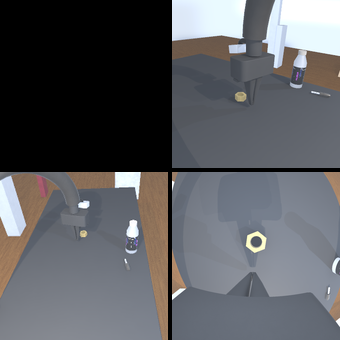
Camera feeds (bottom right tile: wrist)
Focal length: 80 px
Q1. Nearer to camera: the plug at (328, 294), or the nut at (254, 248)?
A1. the nut

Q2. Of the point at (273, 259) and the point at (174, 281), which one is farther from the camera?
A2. the point at (174, 281)

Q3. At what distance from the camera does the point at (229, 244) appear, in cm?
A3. 15.0cm

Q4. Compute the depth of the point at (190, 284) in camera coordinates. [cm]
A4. 18.0cm

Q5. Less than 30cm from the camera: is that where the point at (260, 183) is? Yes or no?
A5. yes

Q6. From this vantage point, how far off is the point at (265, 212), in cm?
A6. 13.4cm

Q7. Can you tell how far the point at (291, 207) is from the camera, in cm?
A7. 12.9cm

